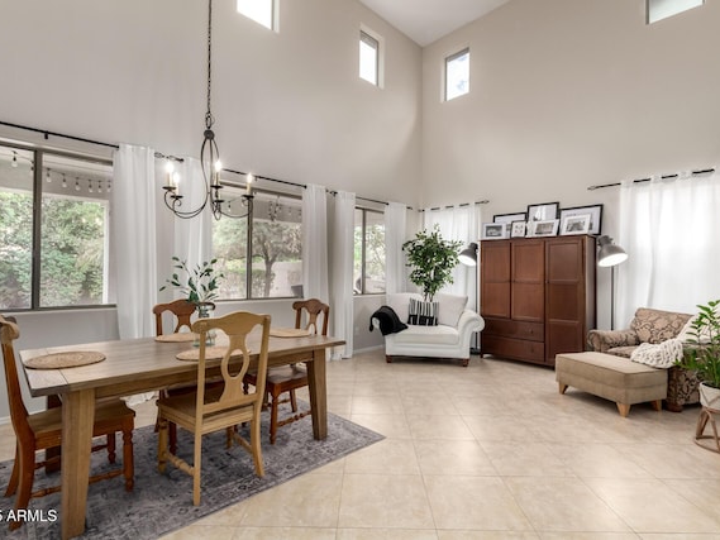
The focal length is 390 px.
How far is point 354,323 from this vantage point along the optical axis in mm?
5841

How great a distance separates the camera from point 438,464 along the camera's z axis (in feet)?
8.08

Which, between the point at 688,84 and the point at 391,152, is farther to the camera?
the point at 391,152

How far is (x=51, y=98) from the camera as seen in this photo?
10.9 ft

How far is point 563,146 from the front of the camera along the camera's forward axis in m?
5.17

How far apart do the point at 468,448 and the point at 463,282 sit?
3.67 meters

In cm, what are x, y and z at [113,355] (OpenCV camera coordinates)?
(-144, 50, 231)

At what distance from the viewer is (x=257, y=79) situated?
15.5 feet

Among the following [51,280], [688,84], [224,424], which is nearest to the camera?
[224,424]

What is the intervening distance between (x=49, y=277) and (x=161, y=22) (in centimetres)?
268

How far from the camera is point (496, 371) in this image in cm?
483

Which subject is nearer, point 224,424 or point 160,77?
point 224,424

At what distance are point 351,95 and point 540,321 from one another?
13.6 ft

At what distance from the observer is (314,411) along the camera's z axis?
2.82 meters

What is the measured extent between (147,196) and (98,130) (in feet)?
2.22

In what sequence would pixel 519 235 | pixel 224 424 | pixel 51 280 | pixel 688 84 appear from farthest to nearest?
pixel 519 235 > pixel 688 84 > pixel 51 280 > pixel 224 424

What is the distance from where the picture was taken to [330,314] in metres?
5.36

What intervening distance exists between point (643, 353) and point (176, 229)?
4.66 m

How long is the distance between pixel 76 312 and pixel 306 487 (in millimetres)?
2665

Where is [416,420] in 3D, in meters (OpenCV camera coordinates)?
(0.48, 1.25, 3.21)

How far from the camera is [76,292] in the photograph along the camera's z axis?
360cm

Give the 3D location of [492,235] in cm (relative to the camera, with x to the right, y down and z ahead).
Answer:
(199, -51, 574)

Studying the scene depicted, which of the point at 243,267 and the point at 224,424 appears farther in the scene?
the point at 243,267
